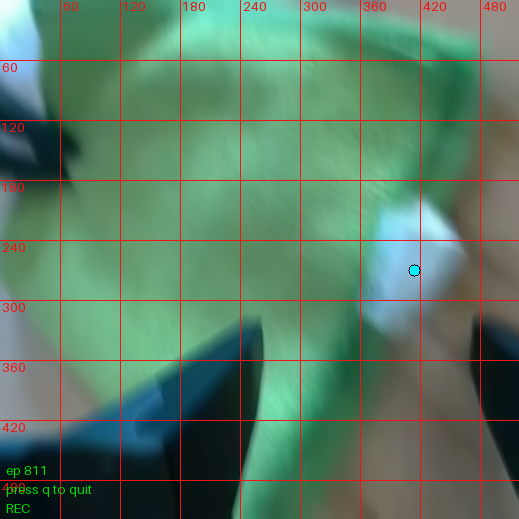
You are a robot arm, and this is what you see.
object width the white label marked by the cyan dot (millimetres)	22
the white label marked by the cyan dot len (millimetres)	32
